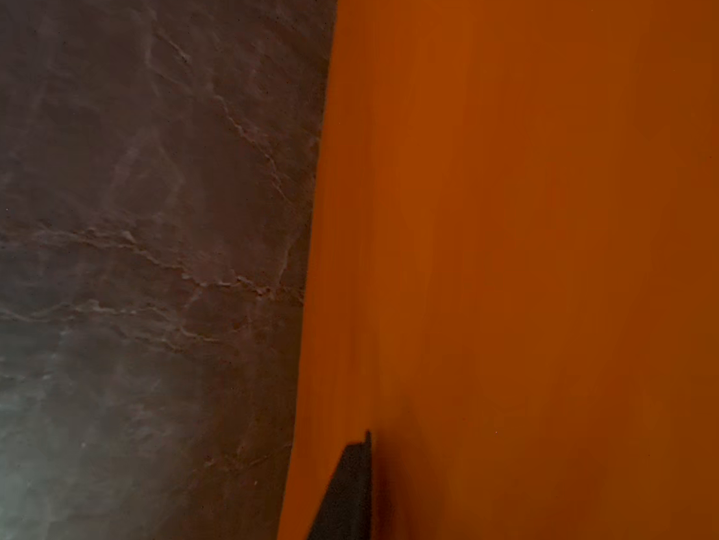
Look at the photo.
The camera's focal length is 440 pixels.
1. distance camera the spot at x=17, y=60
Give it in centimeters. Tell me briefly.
It's roughly 10.3 cm from the lens.
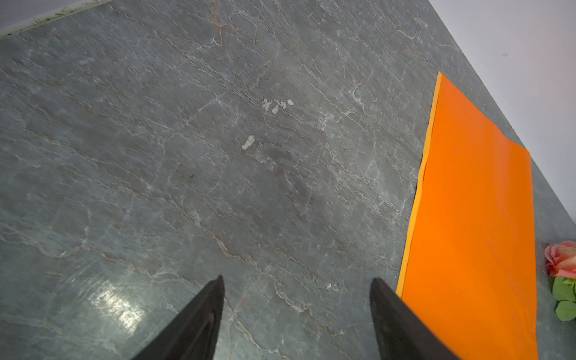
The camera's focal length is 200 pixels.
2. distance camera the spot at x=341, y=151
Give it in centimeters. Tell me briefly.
It's roughly 24.6 cm from the lens.
